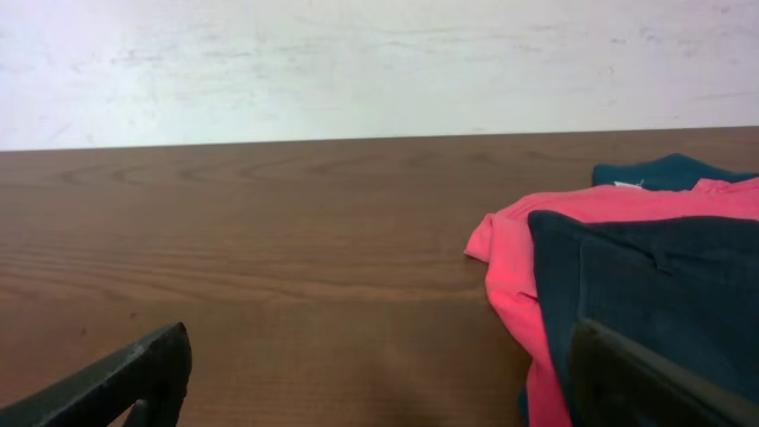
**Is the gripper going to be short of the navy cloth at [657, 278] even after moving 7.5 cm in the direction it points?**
yep

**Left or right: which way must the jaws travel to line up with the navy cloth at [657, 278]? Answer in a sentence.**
Relative to the end effector, the navy cloth at [657, 278] falls on the right.

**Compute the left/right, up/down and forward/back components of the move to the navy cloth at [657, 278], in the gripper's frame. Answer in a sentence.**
In the end effector's frame, the offset from the fingertips to the navy cloth at [657, 278] is 21.4 cm to the right, 9.5 cm down and 17.3 cm forward.

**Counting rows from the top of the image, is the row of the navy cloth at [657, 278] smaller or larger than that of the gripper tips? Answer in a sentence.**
The row number is smaller for the navy cloth at [657, 278].

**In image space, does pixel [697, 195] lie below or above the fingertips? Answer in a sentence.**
In the picture, pixel [697, 195] is above the fingertips.

